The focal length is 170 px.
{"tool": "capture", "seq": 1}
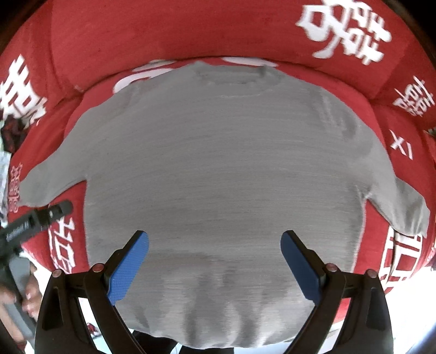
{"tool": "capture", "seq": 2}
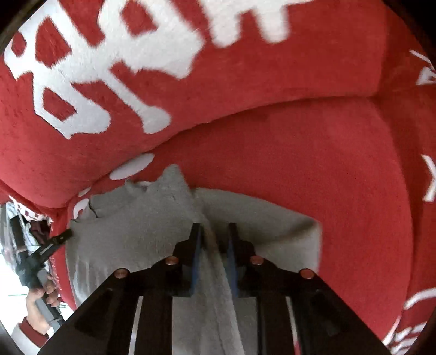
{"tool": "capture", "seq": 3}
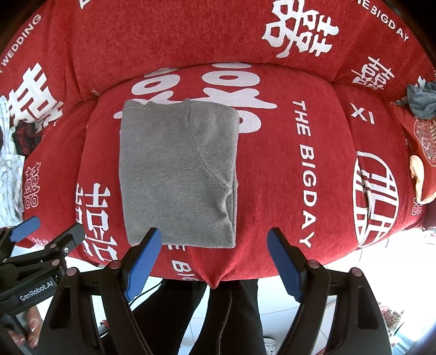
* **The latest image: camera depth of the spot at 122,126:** 11.6in
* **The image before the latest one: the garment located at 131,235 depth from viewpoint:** 6.3in
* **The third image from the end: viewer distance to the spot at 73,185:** 8.9in
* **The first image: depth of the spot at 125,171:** 8.4in
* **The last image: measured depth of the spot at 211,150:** 10.7in
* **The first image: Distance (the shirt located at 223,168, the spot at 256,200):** 2.1in
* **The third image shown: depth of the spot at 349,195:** 12.0in
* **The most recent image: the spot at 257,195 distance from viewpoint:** 12.2in
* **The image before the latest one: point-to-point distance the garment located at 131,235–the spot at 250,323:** 5.6in
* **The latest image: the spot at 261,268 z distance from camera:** 12.6in
